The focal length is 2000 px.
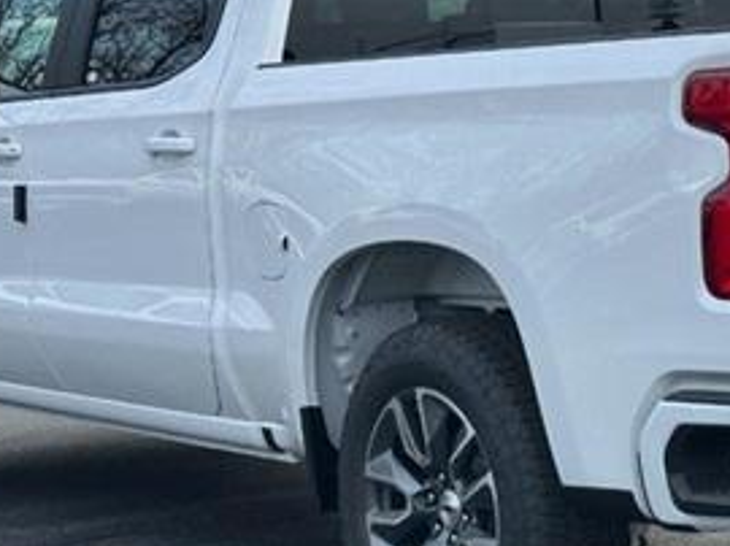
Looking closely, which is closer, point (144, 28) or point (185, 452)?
point (144, 28)

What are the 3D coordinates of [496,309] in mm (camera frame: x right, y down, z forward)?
(304, 85, 4644)

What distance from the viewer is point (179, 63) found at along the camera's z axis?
18.3ft

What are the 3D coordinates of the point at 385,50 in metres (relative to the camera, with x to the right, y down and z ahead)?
(0.06, -0.61, 5.51)

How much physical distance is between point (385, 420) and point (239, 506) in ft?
7.65

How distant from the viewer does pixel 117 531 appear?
672cm

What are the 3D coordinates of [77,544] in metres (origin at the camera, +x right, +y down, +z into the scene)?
(-0.91, 0.87, 6.54)

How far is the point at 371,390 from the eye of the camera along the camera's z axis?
4.73 m

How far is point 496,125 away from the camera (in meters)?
4.32

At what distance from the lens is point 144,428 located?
229 inches

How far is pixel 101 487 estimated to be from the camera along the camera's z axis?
7.45 metres

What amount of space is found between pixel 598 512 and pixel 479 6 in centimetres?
197

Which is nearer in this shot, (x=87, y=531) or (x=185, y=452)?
(x=87, y=531)

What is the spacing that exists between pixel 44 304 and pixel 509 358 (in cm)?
207

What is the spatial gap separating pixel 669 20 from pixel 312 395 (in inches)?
68.6

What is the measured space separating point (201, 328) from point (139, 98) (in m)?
0.71

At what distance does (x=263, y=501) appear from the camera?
7055 millimetres

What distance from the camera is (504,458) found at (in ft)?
14.2

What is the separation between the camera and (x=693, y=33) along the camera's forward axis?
12.7 feet

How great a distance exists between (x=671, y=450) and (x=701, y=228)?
1.47 ft
